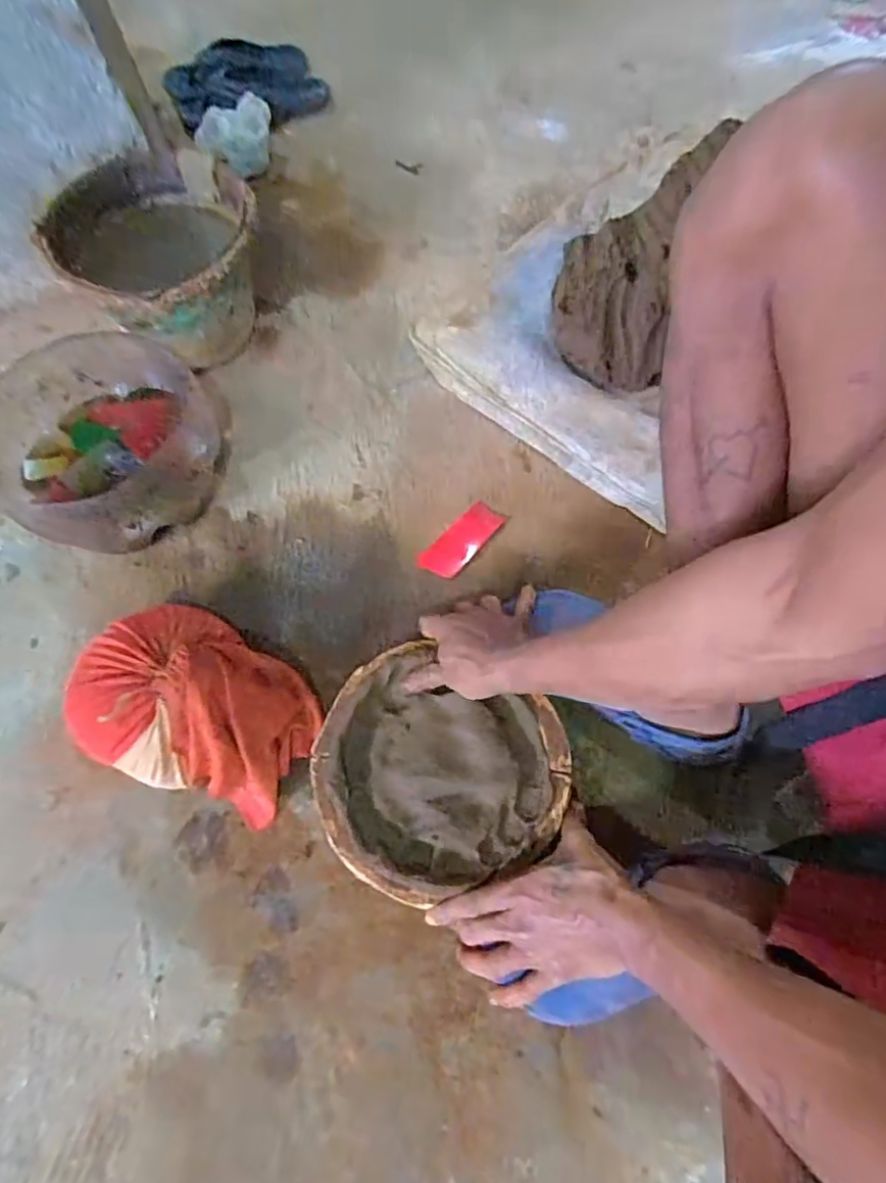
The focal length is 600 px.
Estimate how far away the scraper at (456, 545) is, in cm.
69.5
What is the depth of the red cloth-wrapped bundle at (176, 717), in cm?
57.5
